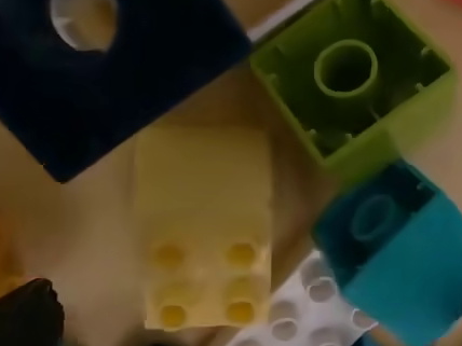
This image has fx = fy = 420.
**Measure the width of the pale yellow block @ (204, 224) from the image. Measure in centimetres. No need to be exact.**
3 cm or so.

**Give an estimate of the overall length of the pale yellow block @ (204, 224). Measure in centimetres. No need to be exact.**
Approximately 5 cm.

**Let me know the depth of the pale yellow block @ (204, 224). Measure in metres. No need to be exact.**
Depth: 0.10 m.

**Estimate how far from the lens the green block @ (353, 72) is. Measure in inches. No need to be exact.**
Maybe 4 in.

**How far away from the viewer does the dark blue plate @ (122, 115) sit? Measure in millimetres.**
Estimated at 56 mm.

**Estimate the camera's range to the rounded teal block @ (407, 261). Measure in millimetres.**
Roughly 94 mm from the viewpoint.

